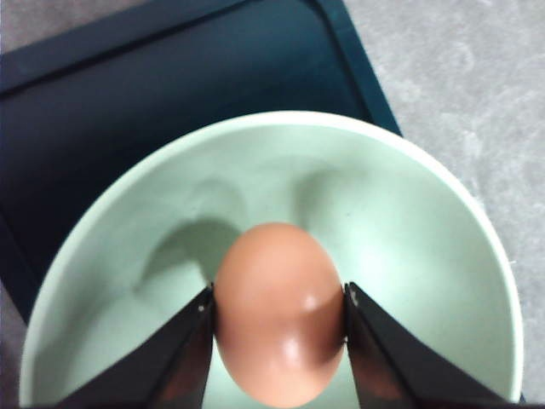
In this image, the depth of the bowl at (409, 221) is roughly 13 cm.
The distance separating the bowl at (409, 221) and the reddish-brown egg at (280, 311) is roughly 6 cm.
The surface at (224, 102) is at a depth of 16 cm.
